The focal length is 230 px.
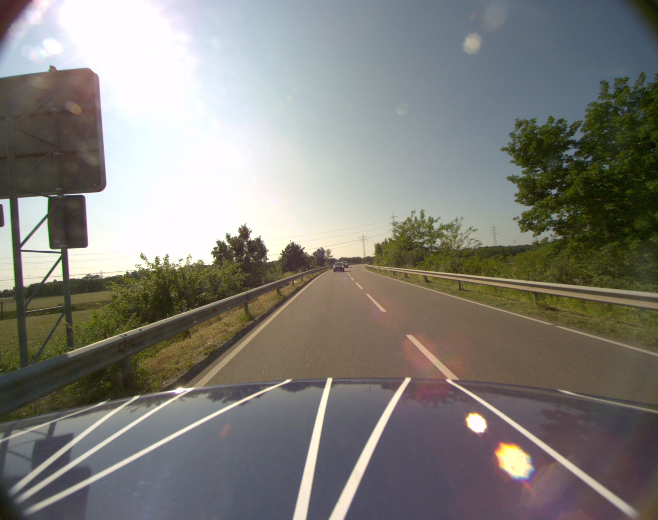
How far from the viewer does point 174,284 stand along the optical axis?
10397mm

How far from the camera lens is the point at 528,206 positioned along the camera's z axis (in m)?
9.67

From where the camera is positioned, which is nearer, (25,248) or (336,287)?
(25,248)

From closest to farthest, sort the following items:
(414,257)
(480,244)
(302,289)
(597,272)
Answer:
1. (597,272)
2. (302,289)
3. (480,244)
4. (414,257)

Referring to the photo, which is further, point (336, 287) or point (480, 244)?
point (480, 244)

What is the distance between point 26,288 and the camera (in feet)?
9.15

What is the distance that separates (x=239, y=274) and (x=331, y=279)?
25.9ft

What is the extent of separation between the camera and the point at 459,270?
598 inches

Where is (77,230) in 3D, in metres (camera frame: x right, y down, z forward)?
(-3.55, -0.45, 3.25)

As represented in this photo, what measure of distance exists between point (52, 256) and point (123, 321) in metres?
6.34

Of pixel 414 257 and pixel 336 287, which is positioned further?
pixel 414 257

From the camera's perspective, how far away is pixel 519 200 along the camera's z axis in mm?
9559

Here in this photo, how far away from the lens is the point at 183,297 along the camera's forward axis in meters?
10.5

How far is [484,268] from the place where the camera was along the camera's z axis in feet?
45.9

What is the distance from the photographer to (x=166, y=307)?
1006cm

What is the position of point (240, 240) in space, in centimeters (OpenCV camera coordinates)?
(-846, -204, 2177)

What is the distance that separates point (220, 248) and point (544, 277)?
23239 mm

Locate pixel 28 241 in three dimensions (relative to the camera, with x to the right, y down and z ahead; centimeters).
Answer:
(-381, -27, 291)

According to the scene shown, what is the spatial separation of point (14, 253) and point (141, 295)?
8232 mm

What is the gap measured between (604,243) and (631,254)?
2.10 meters

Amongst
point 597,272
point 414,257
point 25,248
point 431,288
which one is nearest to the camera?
point 25,248

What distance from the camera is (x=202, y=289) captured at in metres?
10.8

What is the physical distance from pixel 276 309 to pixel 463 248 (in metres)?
16.6
